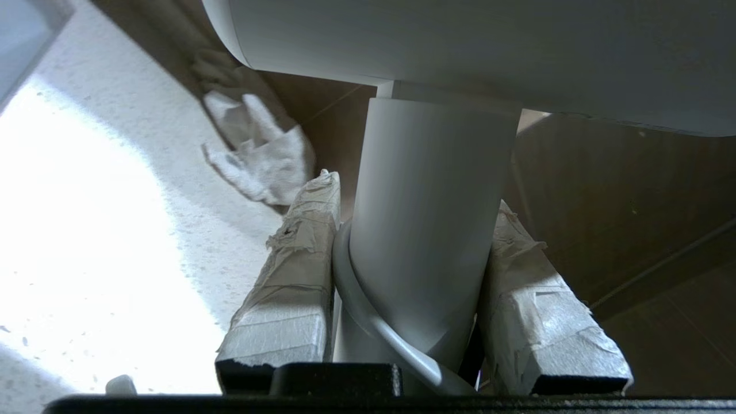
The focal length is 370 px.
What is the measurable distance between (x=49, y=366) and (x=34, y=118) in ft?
0.591

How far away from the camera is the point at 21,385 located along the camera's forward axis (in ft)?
0.676

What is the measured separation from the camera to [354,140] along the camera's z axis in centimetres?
61.2

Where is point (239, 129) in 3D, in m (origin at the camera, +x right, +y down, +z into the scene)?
(-0.182, -0.113, 0.526)

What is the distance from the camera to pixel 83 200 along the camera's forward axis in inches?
11.12

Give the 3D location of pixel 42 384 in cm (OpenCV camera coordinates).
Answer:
(-18.8, 10.1, 21.4)

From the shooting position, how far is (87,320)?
25.0 cm

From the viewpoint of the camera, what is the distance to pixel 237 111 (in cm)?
52.3

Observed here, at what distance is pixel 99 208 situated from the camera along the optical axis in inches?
11.53

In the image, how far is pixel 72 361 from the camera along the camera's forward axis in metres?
0.232

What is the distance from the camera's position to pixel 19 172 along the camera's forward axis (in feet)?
0.808
